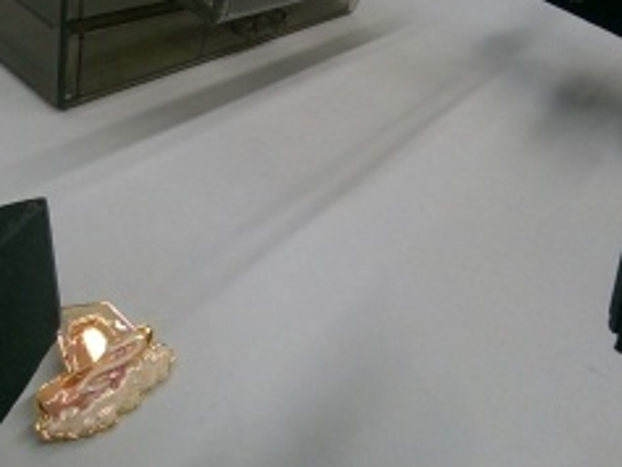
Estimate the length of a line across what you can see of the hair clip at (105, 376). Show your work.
Real size ≈ 3.1 cm
Edge pixels: (86, 437), (124, 317)
Size in pixels = √((124 - 86)² + (437 - 317)²) = 126 px
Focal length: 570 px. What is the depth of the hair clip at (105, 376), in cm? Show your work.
Distance from the camera = focal length × real size / size in pixels = 570 × 3.1 / 126 = 14.0 cm
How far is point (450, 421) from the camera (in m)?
0.176
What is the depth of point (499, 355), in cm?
20.2
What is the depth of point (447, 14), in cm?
45.3
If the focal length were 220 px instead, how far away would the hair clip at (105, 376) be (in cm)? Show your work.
Distance from the camera = focal length × real size / size in pixels = 220 × 3.1 / 126 = 5.4 cm
